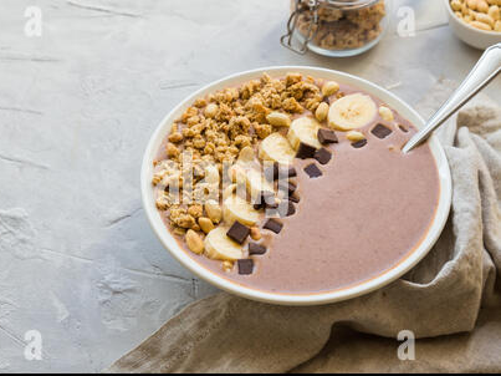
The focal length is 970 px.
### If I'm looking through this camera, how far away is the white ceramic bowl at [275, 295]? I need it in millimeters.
Roughly 508 mm from the viewpoint.

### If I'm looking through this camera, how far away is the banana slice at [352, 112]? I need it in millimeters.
Roughly 575 mm from the viewpoint.

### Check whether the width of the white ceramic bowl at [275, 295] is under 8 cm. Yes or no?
No

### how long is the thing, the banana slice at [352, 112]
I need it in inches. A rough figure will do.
Probably 1 in.

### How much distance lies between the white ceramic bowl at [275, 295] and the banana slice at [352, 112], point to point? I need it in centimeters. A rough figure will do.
Approximately 13 cm.

